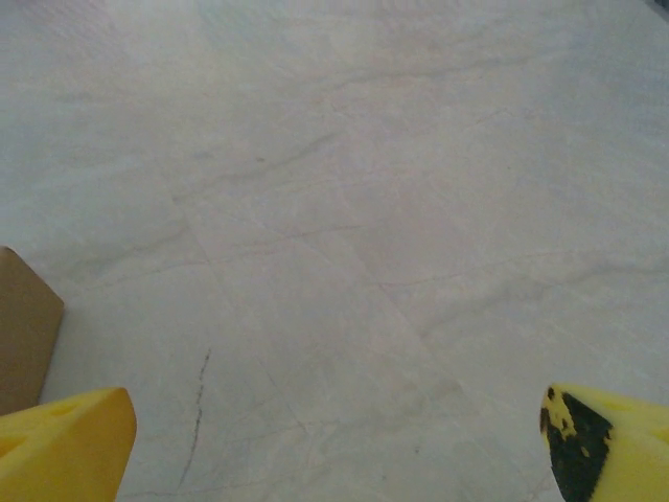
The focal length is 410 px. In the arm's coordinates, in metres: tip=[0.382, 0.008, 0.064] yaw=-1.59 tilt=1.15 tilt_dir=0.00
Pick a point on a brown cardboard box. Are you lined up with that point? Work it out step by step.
Brown cardboard box: pixel (31, 309)
Spot straight below the gripper: (342, 460)
Offset right in the image ≈ -0.114 m
Offset up in the image ≈ 0.048 m
Image right, in the arm's axes = (cos(yaw), sin(yaw)) = (cos(-1.59), sin(-1.59)) = (-0.019, -1.000)
Image up, in the arm's axes = (-sin(yaw), cos(yaw)) = (1.000, -0.019)
Move = offset right · image right + offset up · image up = -0.114 · (-0.019, -1.000) + 0.048 · (1.000, -0.019) = (0.050, 0.113) m
Target = tip + move = (0.382, 0.008) + (0.050, 0.113) = (0.432, 0.121) m
Length of the move = √(0.050² + 0.113²) = 0.124 m
Lined up (within 0.02 m)? 0.124 ≥ 0.02, so no
